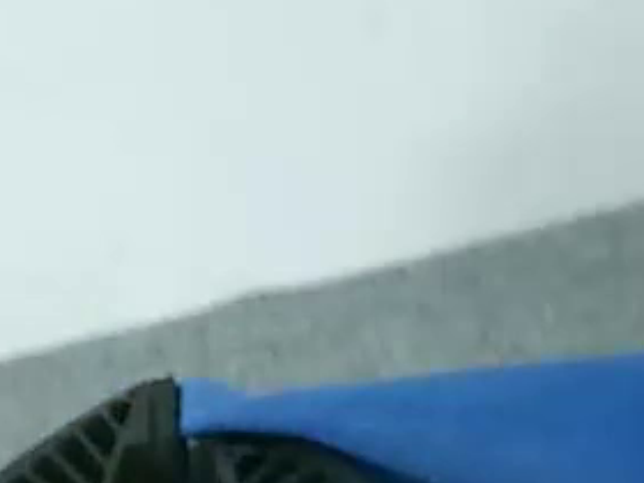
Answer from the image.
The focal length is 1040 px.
depth of the spot at pixel (x=408, y=233) - 49 cm
the spot at pixel (x=615, y=132) depth from viewpoint - 51 cm
lens-to-spot at pixel (x=633, y=233) distance - 47 cm
d(the spot at pixel (x=403, y=109), the spot at pixel (x=426, y=28)) - 4 cm
depth reading for the spot at pixel (x=548, y=26) - 53 cm
distance camera to the spot at pixel (x=403, y=109) - 53 cm
distance from camera to the spot at pixel (x=426, y=28) - 52 cm
estimated depth of the spot at pixel (x=281, y=125) - 54 cm
